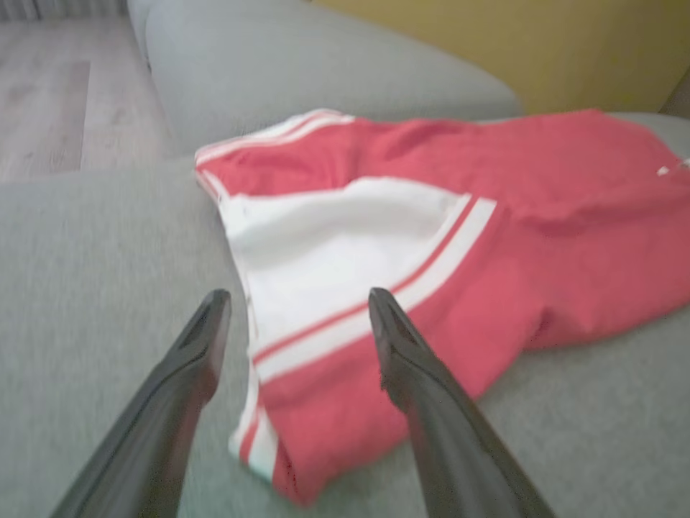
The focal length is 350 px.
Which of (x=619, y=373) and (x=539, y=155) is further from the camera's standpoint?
(x=539, y=155)

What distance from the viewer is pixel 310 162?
237mm

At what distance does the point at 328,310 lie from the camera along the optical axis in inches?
5.69

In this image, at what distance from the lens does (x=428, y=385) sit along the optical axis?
0.07 metres

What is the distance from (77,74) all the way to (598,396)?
81.33 inches

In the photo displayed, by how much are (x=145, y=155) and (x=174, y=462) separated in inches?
44.63

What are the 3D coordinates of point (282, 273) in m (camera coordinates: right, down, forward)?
(-0.030, 0.007, 0.165)

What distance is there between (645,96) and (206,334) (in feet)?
2.95

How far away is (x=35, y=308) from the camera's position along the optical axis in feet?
0.46

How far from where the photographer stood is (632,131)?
35.4 cm

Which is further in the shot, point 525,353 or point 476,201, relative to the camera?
point 476,201

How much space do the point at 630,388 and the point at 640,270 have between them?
77 mm

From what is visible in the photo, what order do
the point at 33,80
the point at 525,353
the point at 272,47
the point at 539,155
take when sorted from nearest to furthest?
1. the point at 525,353
2. the point at 539,155
3. the point at 272,47
4. the point at 33,80

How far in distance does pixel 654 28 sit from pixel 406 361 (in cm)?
78.8

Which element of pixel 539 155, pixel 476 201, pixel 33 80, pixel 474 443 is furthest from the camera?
pixel 33 80

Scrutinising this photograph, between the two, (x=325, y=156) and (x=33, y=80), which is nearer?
(x=325, y=156)

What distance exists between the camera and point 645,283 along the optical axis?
0.20 meters

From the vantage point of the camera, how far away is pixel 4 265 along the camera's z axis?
158 millimetres

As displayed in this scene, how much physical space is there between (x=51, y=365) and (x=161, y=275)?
5.9 centimetres

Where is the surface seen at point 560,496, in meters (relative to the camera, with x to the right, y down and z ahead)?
(0.071, 0.079, 0.119)

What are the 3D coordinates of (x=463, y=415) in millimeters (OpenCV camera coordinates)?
(22, 29, 67)

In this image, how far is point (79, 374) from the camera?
0.12 m

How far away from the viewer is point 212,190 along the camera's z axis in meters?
0.20
